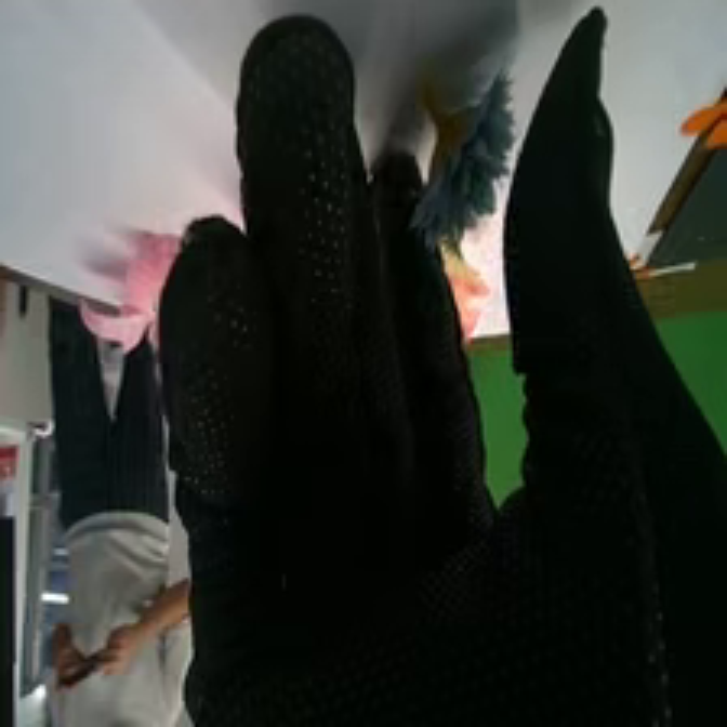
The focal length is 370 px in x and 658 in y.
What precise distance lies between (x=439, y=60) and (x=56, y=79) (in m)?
0.111

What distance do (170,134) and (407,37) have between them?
0.082 m

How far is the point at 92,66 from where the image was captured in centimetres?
10.3

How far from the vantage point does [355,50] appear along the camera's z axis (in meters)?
0.103

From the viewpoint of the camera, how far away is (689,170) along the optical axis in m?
0.156

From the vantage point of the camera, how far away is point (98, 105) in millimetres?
114

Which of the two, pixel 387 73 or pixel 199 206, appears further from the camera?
pixel 199 206

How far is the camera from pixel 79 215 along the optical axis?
15.8 cm

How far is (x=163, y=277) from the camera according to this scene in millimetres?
177

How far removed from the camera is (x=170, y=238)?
174mm

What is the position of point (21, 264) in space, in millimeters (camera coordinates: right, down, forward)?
(-176, -28, 185)

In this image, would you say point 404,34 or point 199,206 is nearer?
point 404,34

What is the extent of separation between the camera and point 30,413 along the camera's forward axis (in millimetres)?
1644

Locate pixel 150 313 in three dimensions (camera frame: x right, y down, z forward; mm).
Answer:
(-112, -14, 188)

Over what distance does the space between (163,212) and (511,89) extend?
14.1cm

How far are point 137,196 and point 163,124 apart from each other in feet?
0.127

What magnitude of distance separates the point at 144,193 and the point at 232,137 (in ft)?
0.159

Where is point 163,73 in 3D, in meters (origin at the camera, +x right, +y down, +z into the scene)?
(-0.058, -0.047, 0.105)

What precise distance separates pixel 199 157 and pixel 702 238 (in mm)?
267

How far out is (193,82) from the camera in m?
0.107

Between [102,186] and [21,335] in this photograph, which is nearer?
[102,186]

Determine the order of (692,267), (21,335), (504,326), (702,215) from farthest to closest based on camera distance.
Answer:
1. (21,335)
2. (504,326)
3. (692,267)
4. (702,215)

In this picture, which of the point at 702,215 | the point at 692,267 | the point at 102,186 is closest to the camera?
the point at 102,186
